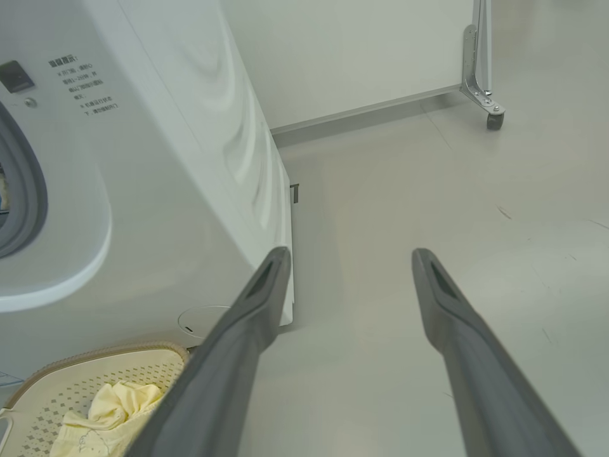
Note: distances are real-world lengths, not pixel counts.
[request] Can you measure point <486, 195> to point <45, 431>?
[reply] 900 millimeters
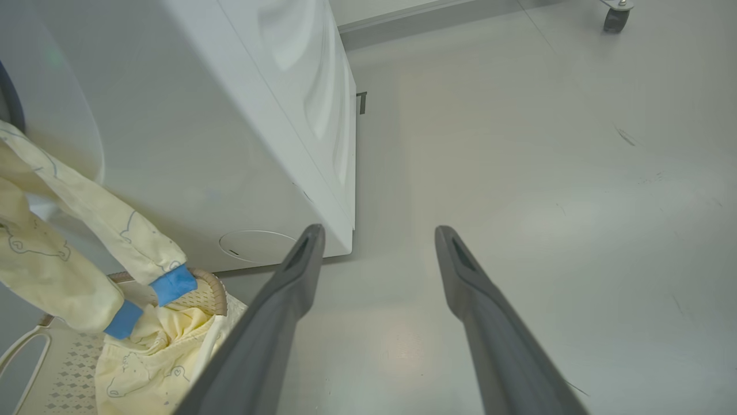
[request] Can you measure point <365, 80> to point <632, 16>?
[reply] 655 millimeters
